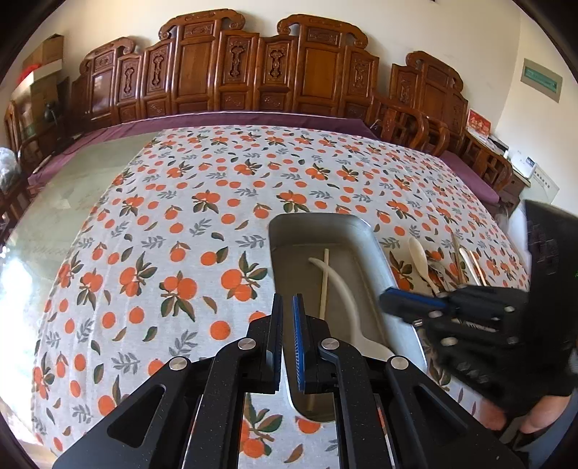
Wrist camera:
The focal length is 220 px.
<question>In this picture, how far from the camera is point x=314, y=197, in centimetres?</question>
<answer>Maybe 36.6 centimetres.</answer>
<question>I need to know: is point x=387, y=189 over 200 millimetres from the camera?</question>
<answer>Yes</answer>
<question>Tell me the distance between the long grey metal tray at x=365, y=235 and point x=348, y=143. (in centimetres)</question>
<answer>Around 42.4 centimetres, point to point.</answer>
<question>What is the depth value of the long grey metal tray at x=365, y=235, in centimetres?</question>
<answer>About 26.0 centimetres.</answer>
